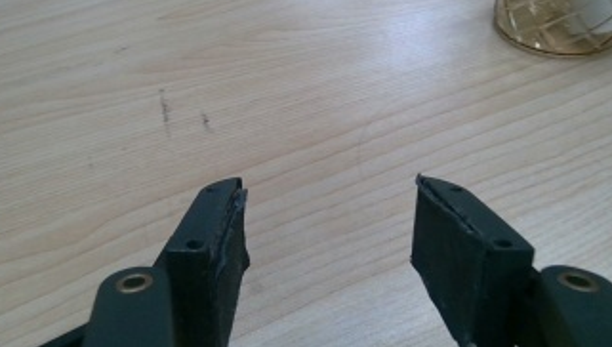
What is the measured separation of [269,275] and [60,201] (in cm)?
11.3

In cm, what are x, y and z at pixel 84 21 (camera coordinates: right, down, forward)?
(-16.0, -10.9, 29.4)

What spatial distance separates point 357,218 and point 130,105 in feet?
0.482

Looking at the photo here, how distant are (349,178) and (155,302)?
0.453ft

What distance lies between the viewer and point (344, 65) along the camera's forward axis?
24.4 centimetres

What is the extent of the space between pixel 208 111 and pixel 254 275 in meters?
0.103

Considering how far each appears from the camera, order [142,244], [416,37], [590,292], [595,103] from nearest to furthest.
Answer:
[590,292] < [142,244] < [595,103] < [416,37]

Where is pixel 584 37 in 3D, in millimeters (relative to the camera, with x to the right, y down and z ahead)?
(147, -72, 226)

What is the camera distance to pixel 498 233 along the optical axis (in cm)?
7.6

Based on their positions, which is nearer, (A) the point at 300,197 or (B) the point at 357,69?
(A) the point at 300,197

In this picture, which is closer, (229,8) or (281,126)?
(281,126)

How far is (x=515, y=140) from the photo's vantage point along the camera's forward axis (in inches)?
7.91

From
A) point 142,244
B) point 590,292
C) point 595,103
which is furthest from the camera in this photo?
point 595,103

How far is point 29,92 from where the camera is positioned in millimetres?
248

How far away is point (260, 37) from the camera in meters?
0.267

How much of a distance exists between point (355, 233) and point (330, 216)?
0.044ft

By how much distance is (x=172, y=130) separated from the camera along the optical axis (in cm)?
22.0

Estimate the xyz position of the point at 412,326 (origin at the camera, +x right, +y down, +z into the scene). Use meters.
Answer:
(0.039, 0.056, 0.149)

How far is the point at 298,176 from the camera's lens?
0.196 m

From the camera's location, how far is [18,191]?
0.201 m

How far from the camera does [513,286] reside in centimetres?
7.3

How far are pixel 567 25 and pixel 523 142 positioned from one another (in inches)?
2.99
